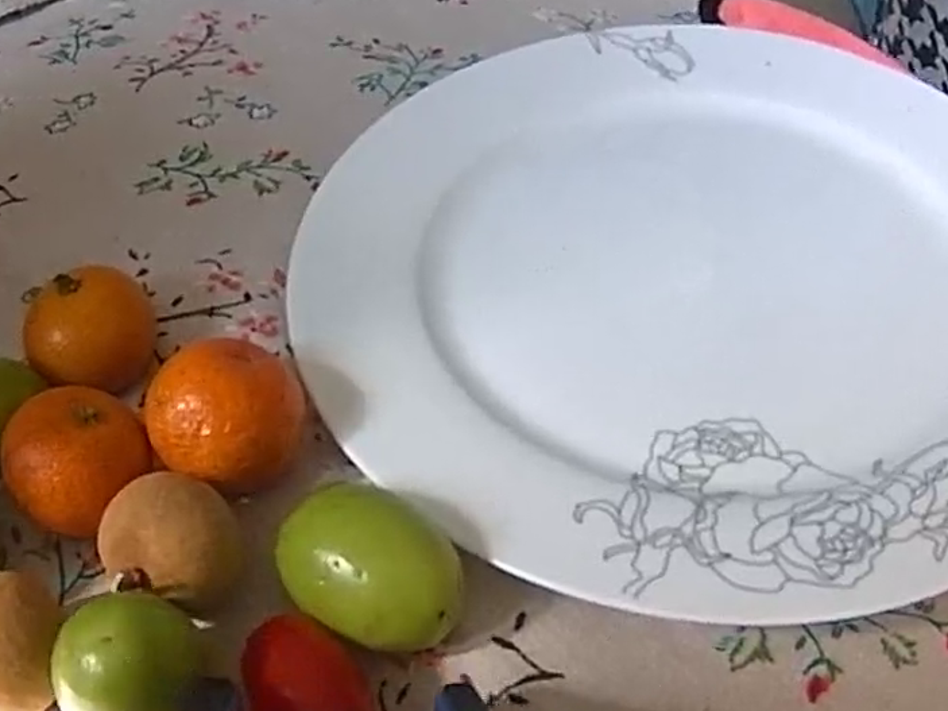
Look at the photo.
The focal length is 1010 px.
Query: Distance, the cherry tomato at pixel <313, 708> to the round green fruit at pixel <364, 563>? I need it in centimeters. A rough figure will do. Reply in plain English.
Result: I'd say 3 cm.
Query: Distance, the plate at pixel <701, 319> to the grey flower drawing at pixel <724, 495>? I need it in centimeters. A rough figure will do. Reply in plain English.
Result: I'd say 6 cm.
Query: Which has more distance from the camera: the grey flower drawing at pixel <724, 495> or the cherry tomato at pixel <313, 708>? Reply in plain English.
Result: Looks like the grey flower drawing.
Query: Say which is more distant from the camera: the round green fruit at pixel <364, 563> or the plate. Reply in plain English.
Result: It's the plate.
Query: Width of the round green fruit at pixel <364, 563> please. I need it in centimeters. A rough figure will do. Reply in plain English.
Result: That'd be about 4 cm.
